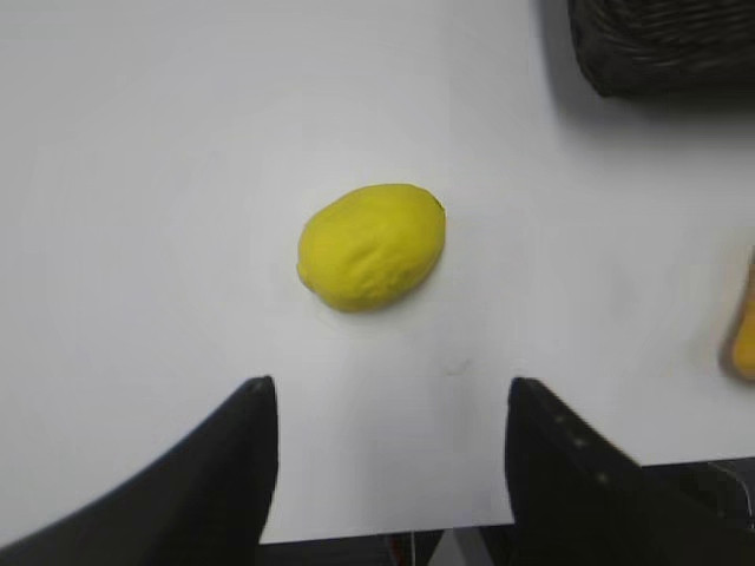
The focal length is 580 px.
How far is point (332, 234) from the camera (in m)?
0.30
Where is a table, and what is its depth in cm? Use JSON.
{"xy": [142, 176], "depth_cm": 36.7}
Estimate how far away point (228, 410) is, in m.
0.10
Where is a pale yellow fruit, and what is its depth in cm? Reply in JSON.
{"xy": [372, 248], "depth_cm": 29.3}
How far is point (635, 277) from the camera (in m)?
0.34
